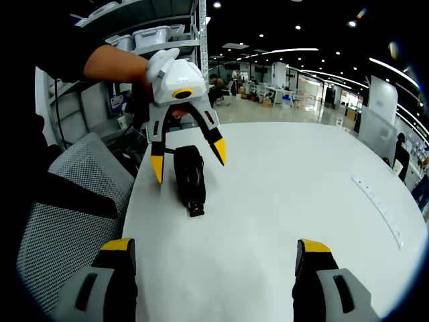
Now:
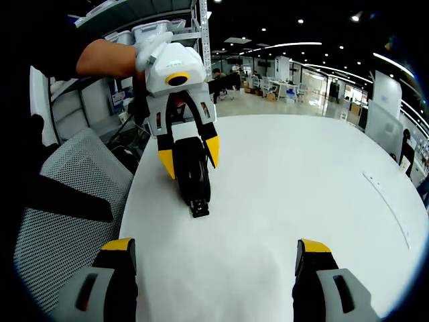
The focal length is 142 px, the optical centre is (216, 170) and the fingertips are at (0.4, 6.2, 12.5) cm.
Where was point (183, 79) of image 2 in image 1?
[188, 93]
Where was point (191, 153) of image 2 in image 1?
[189, 160]
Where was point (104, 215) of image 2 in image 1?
[110, 212]
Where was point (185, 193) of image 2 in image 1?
[183, 195]
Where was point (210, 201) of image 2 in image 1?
[205, 202]
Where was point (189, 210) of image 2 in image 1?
[186, 210]
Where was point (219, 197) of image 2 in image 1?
[215, 200]
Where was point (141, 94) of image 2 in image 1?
[142, 101]
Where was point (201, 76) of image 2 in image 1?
[203, 91]
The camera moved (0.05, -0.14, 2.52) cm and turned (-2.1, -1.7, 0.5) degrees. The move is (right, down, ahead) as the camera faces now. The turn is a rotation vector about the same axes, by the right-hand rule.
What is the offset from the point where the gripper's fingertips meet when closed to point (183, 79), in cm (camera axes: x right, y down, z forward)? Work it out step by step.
In image 1: (188, 93)
Lens distortion: too large to triangulate
Depth by eye ≈ 13.5 cm
Right of the camera ≈ -3.7 cm
Down from the camera ≈ -10.4 cm
Offset = (right, down, depth) - fingertips = (-3.7, -10.4, 13.5) - (0.4, 6.2, 12.5) = (-4.1, -16.6, 1.0) cm
Between the fingers? no
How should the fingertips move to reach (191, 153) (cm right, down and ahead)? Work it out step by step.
In image 1: (189, 160)
Lens distortion: small
Corrected for the turn = (189, 160) rotated by (2.1, 1.7, -0.5) degrees = (193, 155)
Parallax in x = 193 - 191 = 2 px, too small to triangulate
Depth by eye ≈ 19.3 cm
Right of the camera = (x - centre x) × depth / focal length = (191 - 216) × 19.3 / 142 = -3.4 cm
Down from the camera = (y - centre y) × depth / focal length = (153 - 170) × 19.3 / 142 = -2.3 cm
Offset = (right, down, depth) - fingertips = (-3.4, -2.3, 19.3) - (0.4, 6.2, 12.5) = (-3.8, -8.5, 6.8) cm
Between the fingers? no
